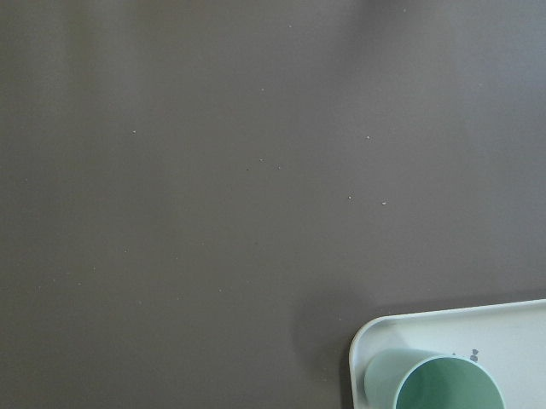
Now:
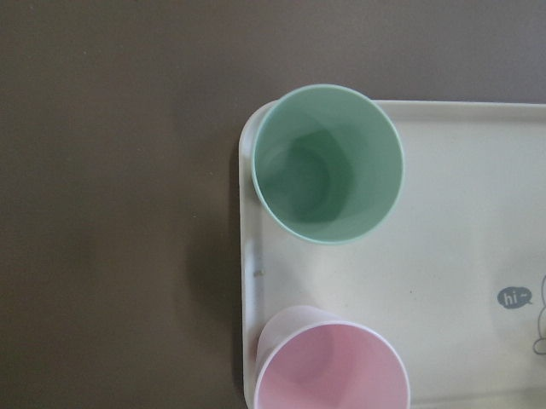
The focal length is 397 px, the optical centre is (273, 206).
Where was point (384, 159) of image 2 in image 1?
[484, 396]
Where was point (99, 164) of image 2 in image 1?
[236, 382]
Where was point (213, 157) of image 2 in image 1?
[326, 366]
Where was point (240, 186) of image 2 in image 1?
[353, 393]
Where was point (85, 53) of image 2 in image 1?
[221, 289]
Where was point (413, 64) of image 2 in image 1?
[477, 268]
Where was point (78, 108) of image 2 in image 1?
[217, 336]
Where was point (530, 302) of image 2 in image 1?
out of view
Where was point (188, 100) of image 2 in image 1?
[303, 319]
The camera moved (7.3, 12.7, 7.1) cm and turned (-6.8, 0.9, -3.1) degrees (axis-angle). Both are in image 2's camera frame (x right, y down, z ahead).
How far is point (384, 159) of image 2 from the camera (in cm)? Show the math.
In image 1: (484, 396)
Lens distortion: small
With the camera's turn undone = (484, 396) rotated by (6.8, -0.9, 3.1) degrees = (457, 350)
Disparity in y = 350 - 159 = 191 px
Pixels from centre = 350 - 206 = 144 px
Depth = (focal length * move down - pixels from centre * move ahead) / disparity = (397 * 12.7 - 144 * 7.1) / 191 = (5041.9 - 1022.4) / 191 = 4019.5 / 191 = 21.0 cm
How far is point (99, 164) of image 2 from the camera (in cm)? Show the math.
In image 1: (236, 382)
Lens distortion: small
With the camera's turn undone = (236, 382) rotated by (6.8, -0.9, 3.1) degrees = (224, 326)
Disparity in y = 326 - 164 = 162 px
Pixels from centre = 326 - 206 = 120 px
Depth = (focal length * move down - pixels from centre * move ahead) / disparity = (397 * 12.7 - 120 * 7.1) / 162 = (5041.9 - 852) / 162 = 4189.9 / 162 = 25.9 cm
